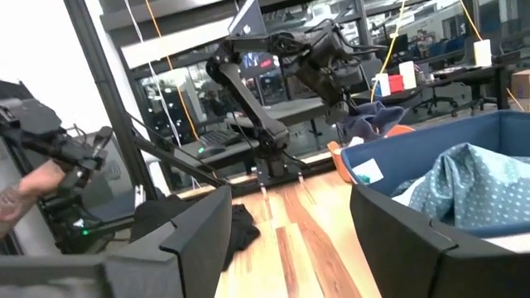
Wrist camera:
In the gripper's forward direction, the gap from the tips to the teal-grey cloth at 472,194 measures 16.1 centimeters.
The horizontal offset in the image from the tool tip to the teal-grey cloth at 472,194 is 21.3 centimeters right.
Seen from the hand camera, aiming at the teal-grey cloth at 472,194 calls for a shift down.
